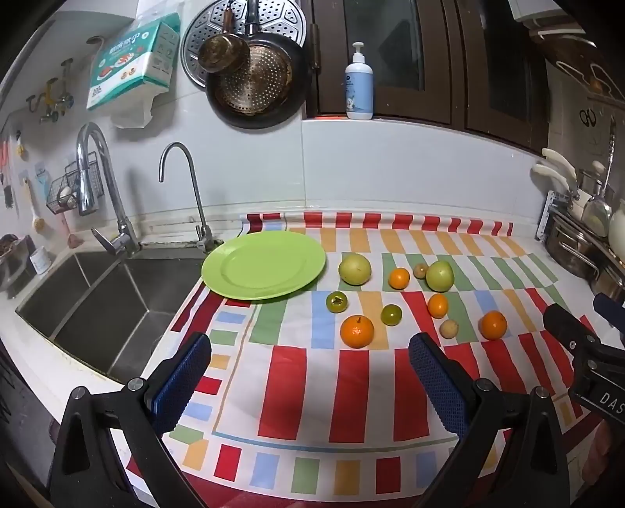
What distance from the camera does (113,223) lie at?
61.1cm

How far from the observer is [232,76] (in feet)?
1.14

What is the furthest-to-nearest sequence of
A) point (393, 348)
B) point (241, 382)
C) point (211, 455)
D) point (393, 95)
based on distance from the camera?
point (393, 95)
point (393, 348)
point (241, 382)
point (211, 455)

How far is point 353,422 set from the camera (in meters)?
0.20

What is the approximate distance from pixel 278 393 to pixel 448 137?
57.9 centimetres

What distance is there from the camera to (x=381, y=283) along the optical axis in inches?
14.84

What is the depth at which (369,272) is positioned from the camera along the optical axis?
362 mm

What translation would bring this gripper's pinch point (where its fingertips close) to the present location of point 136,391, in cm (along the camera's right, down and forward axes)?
(-5.8, 0.7, -7.4)

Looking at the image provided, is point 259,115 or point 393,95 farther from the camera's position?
point 393,95

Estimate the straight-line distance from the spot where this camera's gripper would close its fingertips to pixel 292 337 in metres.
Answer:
0.17

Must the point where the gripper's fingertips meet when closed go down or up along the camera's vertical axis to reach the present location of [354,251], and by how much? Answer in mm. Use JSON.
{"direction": "up", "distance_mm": 63}

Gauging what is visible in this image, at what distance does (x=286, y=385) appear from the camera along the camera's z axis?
23.8cm

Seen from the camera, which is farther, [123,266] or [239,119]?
[123,266]

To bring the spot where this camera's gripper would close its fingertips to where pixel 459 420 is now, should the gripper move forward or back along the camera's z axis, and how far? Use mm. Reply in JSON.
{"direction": "back", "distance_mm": 77}

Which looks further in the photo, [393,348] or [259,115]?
[259,115]

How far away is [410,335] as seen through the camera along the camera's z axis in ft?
0.93

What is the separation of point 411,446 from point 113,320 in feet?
2.33

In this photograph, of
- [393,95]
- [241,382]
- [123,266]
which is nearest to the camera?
[241,382]

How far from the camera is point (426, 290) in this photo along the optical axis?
0.36 meters

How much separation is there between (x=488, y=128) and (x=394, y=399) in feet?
2.21

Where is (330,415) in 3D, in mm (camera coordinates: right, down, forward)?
(21, 149, 206)

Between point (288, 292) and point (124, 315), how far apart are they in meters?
0.55

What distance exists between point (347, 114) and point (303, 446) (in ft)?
1.89

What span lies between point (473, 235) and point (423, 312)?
346 millimetres

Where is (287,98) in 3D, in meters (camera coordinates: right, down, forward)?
(-0.043, -0.323, 0.382)

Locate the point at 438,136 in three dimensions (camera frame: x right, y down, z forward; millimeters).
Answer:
(287, -287, 423)

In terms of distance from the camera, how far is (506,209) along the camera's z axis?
485 millimetres
